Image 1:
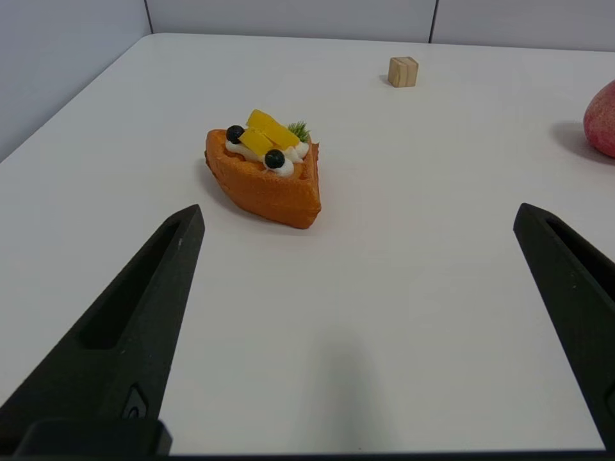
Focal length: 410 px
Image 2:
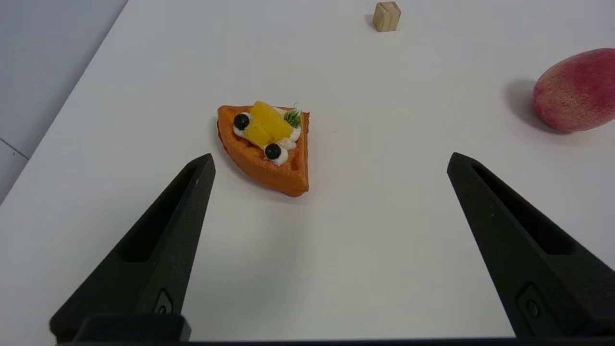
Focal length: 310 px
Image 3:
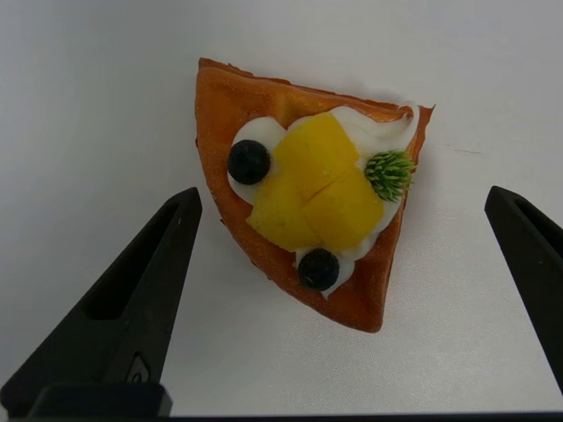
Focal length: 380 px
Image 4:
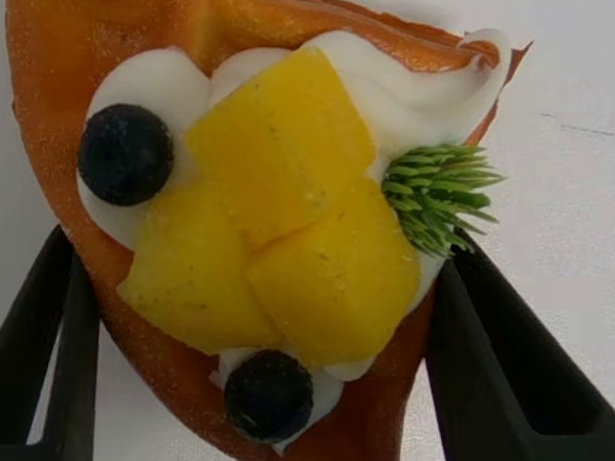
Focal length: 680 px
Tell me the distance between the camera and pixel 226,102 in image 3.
Pixel 226,102 in image 3 sits 5.0 inches from the camera.
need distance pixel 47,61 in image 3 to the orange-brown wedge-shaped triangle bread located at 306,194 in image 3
Taking depth into account, pixel 47,61 in image 3 and the orange-brown wedge-shaped triangle bread located at 306,194 in image 3 are 5.1 inches apart.
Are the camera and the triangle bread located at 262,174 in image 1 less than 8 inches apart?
No.
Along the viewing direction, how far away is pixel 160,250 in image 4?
The distance from the camera to pixel 160,250 in image 4 comes out to 3.6 inches.
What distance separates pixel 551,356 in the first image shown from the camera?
The z-distance from the camera to pixel 551,356 in the first image shown is 8.0 inches.
